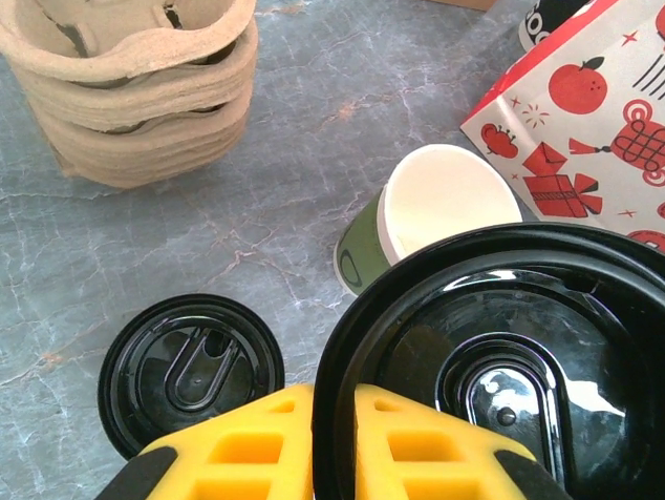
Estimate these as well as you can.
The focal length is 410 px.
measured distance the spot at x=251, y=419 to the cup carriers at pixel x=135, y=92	14.6 centimeters.
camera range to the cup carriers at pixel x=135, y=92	16.5 centimeters.
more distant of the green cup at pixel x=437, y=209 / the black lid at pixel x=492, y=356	The green cup.
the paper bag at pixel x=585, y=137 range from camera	30.1 centimeters.
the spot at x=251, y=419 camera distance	7.3 centimeters.
